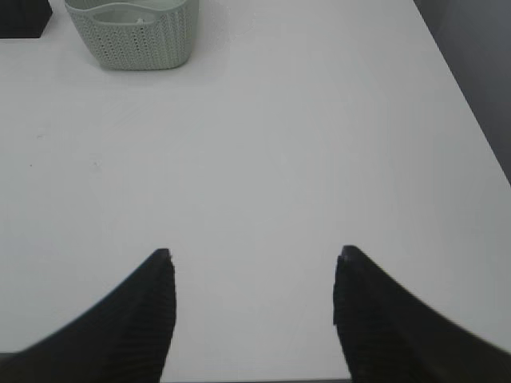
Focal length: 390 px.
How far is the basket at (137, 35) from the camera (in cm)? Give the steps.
Real size ≈ 13.7 cm
Edge pixels: (81, 35), (195, 35)
Apparent size = 195 - 81 = 114 px
Depth = focal length * real size / apparent size = 390 * 13.7 / 114 = 46.9 cm
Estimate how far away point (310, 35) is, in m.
0.581
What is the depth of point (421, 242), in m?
0.376
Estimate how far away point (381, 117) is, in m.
0.479
